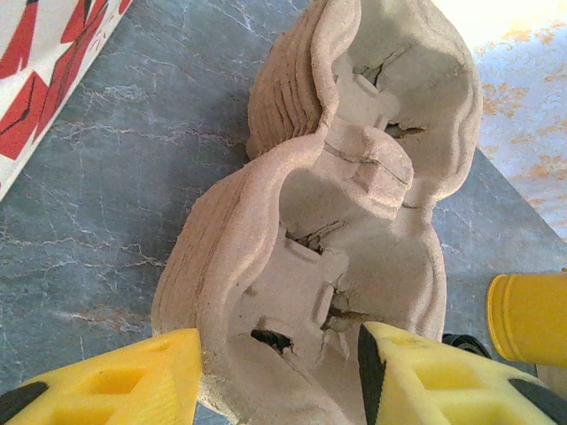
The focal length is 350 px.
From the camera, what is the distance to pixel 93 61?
179mm

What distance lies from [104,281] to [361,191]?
0.413 ft

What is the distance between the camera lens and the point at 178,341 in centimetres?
8.0

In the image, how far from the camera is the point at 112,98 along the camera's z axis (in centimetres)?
18.2

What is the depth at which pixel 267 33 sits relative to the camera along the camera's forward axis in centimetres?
25.4

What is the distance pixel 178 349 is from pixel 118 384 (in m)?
0.014

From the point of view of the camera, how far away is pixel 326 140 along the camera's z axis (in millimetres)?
143

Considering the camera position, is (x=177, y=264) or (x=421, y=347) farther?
(x=177, y=264)

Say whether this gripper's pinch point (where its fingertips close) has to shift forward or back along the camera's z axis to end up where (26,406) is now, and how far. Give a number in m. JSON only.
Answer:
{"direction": "back", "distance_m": 0.037}

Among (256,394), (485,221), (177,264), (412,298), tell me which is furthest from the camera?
(485,221)

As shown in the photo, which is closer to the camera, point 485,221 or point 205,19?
point 205,19

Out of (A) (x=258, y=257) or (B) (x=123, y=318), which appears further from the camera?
(B) (x=123, y=318)

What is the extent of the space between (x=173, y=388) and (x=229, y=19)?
0.237 metres

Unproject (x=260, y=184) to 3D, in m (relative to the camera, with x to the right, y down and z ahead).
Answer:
(-0.006, -0.009, 0.109)

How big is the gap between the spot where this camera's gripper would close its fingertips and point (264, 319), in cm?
5.4

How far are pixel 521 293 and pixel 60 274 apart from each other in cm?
39.5

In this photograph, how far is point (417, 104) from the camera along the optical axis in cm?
20.3

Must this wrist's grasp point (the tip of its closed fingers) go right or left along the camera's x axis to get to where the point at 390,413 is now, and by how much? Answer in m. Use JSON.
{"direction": "right", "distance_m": 0.020}

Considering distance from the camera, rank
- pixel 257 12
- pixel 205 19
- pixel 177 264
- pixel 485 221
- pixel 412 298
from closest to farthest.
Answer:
pixel 177 264, pixel 412 298, pixel 205 19, pixel 257 12, pixel 485 221

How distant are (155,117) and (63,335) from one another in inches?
4.64

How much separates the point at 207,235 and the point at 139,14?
0.155m

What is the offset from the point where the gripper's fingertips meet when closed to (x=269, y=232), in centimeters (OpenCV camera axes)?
(-0.4, -2.9, 1.4)

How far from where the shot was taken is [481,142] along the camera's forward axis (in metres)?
0.445

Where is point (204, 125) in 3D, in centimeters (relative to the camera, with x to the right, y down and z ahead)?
(-4.5, -5.3, 21.0)

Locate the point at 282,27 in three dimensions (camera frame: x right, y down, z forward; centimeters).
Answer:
(0.2, -14.1, 26.3)

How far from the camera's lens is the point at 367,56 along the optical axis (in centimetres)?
19.9

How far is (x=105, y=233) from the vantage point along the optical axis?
0.168 m
